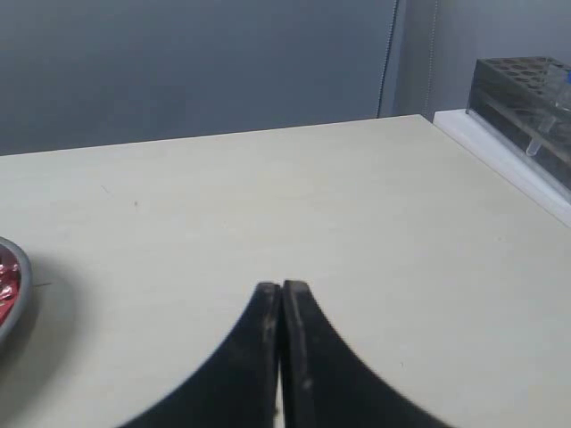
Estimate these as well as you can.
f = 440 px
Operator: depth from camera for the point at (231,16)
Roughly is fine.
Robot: Its depth is about 85 centimetres.
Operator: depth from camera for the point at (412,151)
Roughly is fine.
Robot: Its depth is about 61 centimetres.
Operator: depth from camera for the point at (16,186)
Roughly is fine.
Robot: Its depth is about 55 centimetres.
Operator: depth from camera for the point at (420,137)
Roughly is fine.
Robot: Its depth is about 65 centimetres.
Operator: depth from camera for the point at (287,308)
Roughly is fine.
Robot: Its depth is about 10 centimetres.
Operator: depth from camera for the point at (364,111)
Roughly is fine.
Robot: Its depth is about 104 centimetres.
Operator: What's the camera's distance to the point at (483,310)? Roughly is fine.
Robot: I'd say 36 centimetres.
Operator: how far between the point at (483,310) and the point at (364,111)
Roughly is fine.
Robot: Roughly 74 centimetres.
